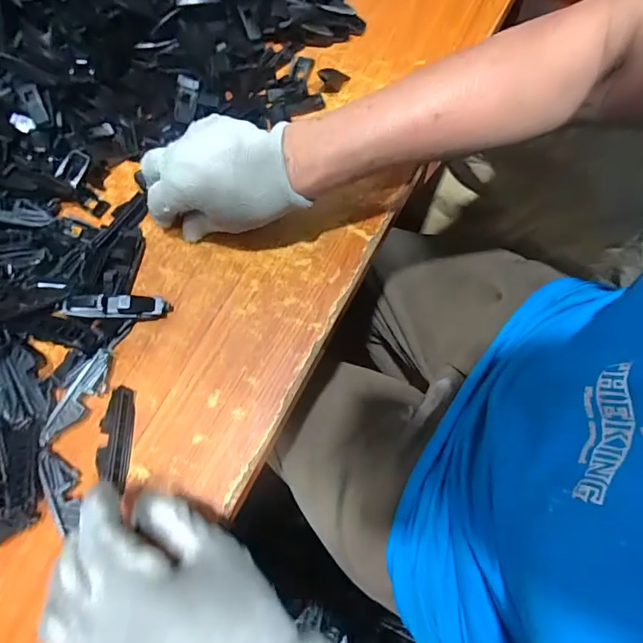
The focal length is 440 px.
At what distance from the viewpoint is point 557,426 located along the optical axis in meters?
0.29

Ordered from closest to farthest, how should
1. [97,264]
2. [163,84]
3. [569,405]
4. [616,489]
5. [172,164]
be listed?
[616,489]
[569,405]
[172,164]
[97,264]
[163,84]

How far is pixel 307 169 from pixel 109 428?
239 mm

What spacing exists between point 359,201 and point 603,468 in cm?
27.5

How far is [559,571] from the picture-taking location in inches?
8.91

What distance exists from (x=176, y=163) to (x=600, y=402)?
0.32 m

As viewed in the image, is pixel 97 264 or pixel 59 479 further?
pixel 97 264

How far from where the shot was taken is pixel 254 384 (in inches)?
13.49

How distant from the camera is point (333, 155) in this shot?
0.995 feet

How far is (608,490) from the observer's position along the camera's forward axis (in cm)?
22.7

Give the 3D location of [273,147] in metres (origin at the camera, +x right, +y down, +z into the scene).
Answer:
(-0.035, -0.125, 0.313)

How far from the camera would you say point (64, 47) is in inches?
15.13

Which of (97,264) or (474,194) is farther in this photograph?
(474,194)

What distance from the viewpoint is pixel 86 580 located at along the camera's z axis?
0.716ft

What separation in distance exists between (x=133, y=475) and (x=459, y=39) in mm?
527

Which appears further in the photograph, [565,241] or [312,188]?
[565,241]

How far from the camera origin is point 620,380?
0.791 feet

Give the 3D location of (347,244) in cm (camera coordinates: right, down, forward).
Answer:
(2.2, -6.7, 37.9)

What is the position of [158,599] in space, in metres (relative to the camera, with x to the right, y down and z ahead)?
(-0.078, 0.134, 0.209)

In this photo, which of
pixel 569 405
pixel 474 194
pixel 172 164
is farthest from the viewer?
pixel 474 194

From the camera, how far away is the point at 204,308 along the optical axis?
0.37m

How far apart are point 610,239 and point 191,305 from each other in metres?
0.44

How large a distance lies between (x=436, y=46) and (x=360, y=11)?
89 millimetres
